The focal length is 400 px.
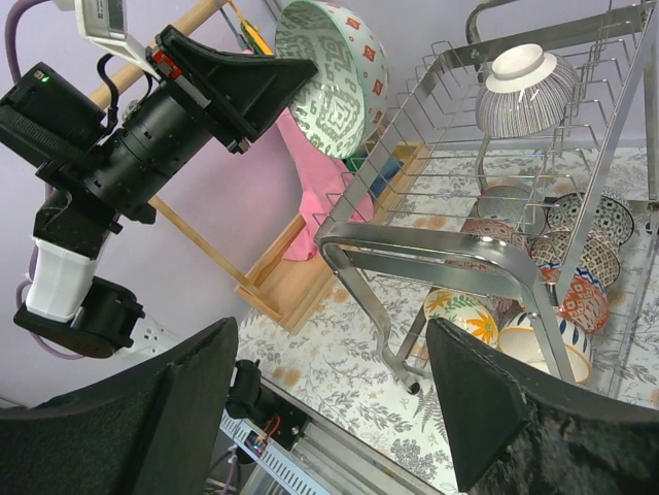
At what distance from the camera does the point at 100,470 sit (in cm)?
6.3

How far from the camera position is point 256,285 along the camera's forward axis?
1054 mm

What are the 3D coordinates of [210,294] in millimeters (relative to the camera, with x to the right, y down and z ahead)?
(-308, 105, 1010)

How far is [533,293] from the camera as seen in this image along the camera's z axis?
0.266m

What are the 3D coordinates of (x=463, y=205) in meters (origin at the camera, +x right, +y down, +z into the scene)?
(0.287, -0.102, 0.884)

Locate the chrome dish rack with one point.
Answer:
(432, 258)

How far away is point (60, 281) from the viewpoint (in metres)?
0.398

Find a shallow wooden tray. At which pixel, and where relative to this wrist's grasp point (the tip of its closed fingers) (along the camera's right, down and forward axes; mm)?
[310,279], offset (-55, 48, 831)

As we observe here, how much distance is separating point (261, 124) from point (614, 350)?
56.6cm

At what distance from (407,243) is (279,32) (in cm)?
20.7

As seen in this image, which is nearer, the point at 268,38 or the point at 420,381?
the point at 420,381

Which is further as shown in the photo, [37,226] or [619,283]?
[619,283]

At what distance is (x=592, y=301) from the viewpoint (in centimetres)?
50.8

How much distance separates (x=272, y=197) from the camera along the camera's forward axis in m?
1.089

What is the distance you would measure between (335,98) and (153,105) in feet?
0.482

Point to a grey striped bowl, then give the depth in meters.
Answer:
[528, 92], 0.405 meters

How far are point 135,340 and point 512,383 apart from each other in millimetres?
563

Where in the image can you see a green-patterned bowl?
[330,72]

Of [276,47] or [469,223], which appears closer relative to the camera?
[276,47]

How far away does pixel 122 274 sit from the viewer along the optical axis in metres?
0.851

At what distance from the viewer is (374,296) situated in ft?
1.502
